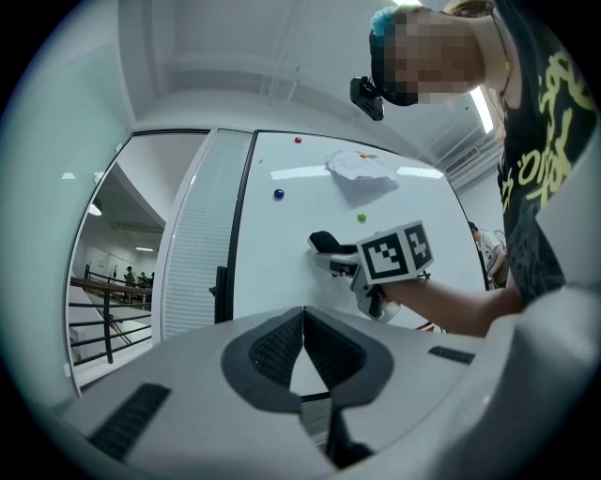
Prompt: How far is it from pixel column 346, row 192 over to pixel column 248, row 137 in cm?
Response: About 88.5cm.

Prompt: Give me the range from the camera to pixel column 346, row 192. Report lengths in cm.
Response: I'd estimate 39.9cm.

Prompt: Taking pixel column 225, row 307 as the reference, how far behind it is pixel column 364, row 174 in depth in cm?
Response: 14.9cm more distance.

Prompt: Which has the larger distance to the camera, pixel column 248, row 137 or pixel column 345, row 263?
Response: Pixel column 248, row 137 is further away.

